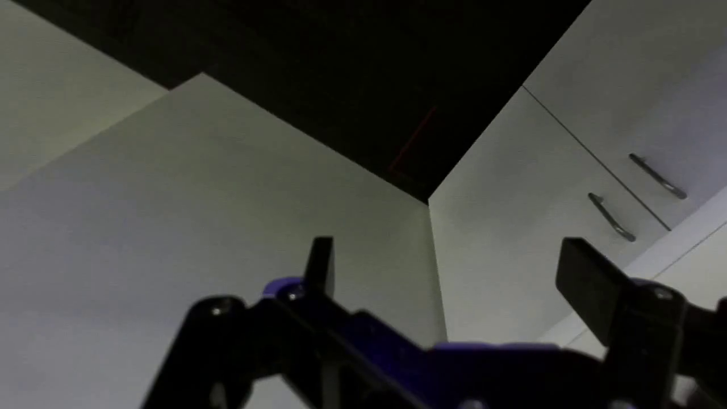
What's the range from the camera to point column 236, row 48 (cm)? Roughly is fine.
133 cm
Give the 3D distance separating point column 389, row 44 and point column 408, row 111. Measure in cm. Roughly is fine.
22 cm
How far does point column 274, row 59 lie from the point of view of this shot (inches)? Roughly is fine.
53 in
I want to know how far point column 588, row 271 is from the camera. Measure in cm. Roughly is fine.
14 cm
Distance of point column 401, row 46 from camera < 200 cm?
yes
